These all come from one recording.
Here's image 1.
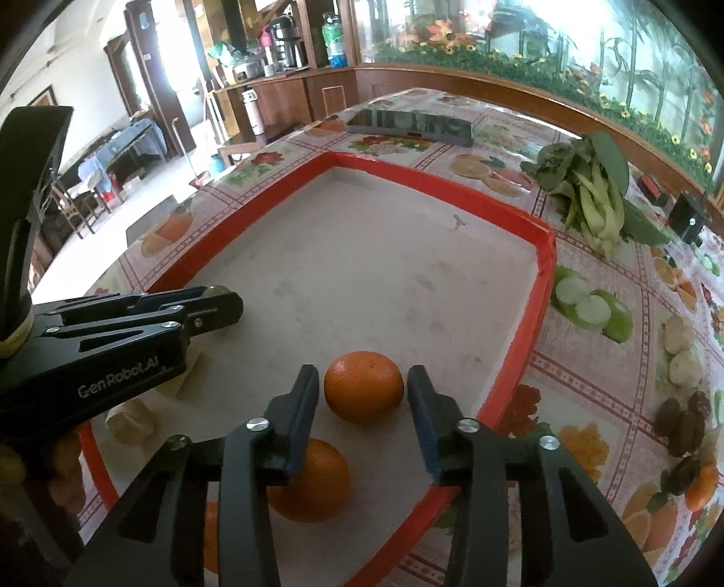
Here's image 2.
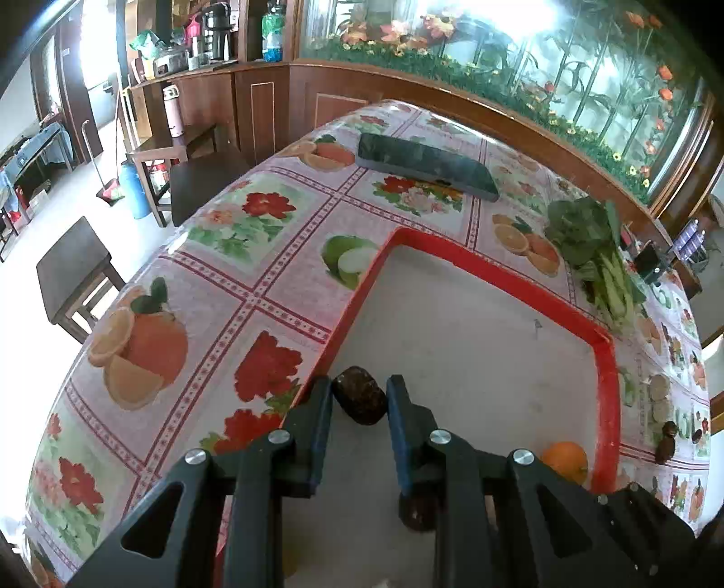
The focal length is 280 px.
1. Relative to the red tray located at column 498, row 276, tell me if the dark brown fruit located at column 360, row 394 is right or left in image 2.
left
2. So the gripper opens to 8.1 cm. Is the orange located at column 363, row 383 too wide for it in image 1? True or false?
false
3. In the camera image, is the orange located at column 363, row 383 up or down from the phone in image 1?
down
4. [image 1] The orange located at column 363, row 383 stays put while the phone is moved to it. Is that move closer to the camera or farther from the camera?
closer
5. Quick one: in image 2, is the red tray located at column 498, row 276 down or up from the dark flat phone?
down
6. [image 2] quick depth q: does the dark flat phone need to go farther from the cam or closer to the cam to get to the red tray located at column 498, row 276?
closer
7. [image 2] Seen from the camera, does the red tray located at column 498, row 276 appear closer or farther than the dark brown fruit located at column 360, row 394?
farther
